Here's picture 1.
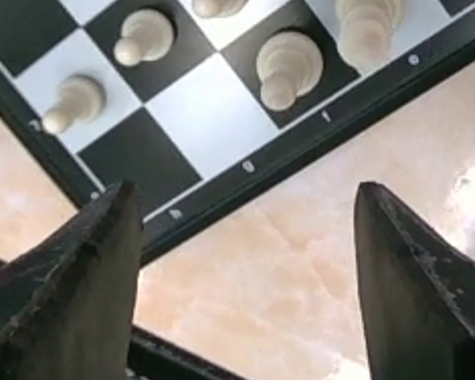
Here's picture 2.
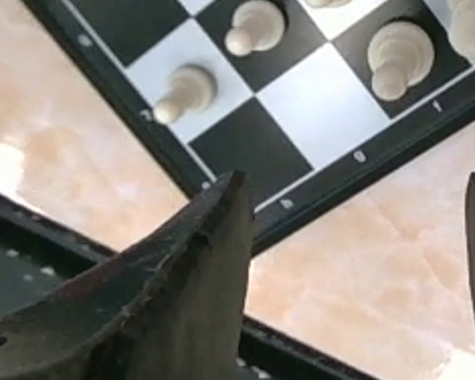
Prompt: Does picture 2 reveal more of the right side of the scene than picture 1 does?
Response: no

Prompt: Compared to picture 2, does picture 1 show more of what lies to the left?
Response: no

